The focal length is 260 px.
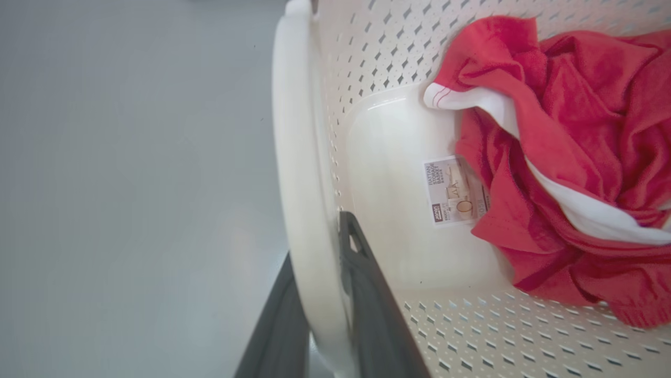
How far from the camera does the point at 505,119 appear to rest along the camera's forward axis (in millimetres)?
166

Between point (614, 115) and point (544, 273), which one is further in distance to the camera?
point (544, 273)

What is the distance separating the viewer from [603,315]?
155 mm

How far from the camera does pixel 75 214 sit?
22.6 cm

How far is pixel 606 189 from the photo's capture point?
155 mm

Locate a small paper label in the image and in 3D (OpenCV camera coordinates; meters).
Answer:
(453, 192), at (0.104, 0.011, 0.220)

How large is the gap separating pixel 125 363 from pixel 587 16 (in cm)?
46.0

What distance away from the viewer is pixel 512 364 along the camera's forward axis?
133 millimetres

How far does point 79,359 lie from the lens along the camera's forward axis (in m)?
0.21

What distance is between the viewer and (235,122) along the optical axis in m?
0.23

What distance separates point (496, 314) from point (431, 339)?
5.5cm

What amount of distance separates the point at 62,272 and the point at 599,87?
453 millimetres

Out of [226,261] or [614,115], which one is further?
[226,261]

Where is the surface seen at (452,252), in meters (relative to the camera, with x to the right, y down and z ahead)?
(0.101, 0.061, 0.215)

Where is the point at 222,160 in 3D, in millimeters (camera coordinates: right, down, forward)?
(-99, -17, 229)

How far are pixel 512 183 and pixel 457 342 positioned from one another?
0.11 meters

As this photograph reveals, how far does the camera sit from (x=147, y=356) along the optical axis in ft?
0.71

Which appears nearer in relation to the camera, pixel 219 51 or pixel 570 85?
pixel 570 85
